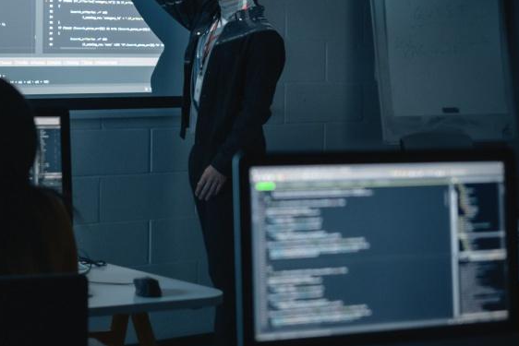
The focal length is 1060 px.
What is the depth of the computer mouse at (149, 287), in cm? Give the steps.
Edge pixels: (134, 287), (161, 287)
Physical span: about 6.6 cm
Span in the image = 161 - 134 = 27 px
Depth = focal length * physical span / span in the image = 1060 * 6.6 / 27 = 259.1 cm
